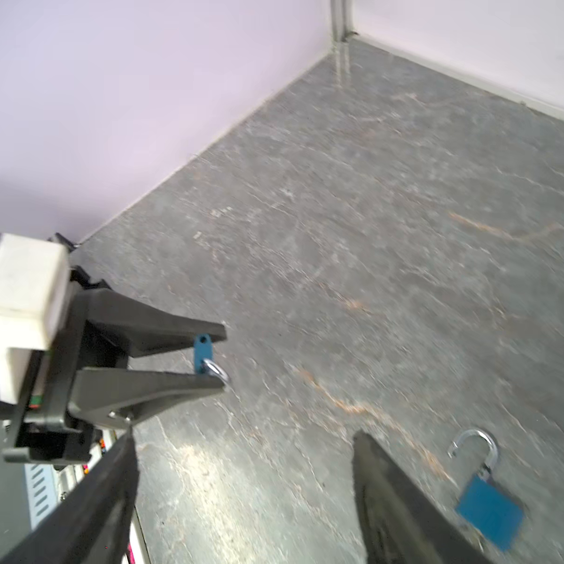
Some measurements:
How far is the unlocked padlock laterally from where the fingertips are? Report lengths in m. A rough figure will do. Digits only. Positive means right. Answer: 0.21
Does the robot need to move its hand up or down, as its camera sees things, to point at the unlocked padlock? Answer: down
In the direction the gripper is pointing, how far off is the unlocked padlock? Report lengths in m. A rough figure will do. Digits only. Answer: 0.09
